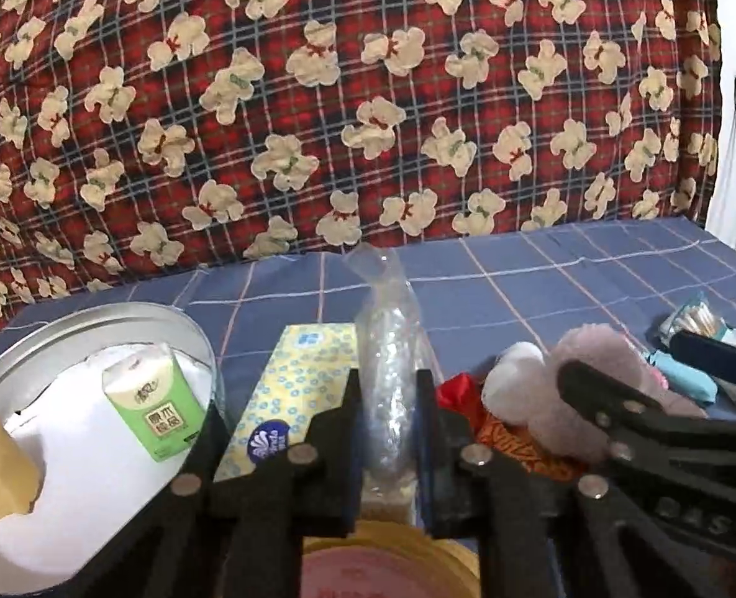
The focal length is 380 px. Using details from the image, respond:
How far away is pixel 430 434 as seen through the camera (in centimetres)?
8.7

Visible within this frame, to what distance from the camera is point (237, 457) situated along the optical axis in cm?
16.1

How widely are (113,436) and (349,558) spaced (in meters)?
0.211

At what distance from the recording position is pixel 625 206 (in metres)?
0.490

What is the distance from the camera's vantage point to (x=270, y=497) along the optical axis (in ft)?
0.220

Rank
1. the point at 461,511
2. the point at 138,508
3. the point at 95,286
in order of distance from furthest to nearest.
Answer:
the point at 95,286, the point at 138,508, the point at 461,511

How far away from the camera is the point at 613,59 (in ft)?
1.193

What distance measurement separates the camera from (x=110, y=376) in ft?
0.593

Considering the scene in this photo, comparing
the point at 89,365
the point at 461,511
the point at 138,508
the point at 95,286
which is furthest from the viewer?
the point at 95,286

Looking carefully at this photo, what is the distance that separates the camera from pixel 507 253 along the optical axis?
44.1 centimetres

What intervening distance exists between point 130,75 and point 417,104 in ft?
1.114

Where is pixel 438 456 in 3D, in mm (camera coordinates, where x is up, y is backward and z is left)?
(-36, -79, -15)

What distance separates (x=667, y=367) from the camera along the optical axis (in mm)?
212

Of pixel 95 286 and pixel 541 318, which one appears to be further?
pixel 95 286

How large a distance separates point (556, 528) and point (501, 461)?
2.1 centimetres

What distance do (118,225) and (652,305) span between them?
0.630m

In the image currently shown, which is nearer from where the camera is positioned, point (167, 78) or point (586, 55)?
point (167, 78)

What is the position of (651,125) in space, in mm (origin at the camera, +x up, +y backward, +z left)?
(267, -419, -436)

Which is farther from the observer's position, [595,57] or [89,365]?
[595,57]

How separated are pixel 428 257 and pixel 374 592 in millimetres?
380

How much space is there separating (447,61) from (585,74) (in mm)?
205

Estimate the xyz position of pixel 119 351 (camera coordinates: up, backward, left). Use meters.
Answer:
(-0.049, -0.290, 0.226)

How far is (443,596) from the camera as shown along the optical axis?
0.323 ft
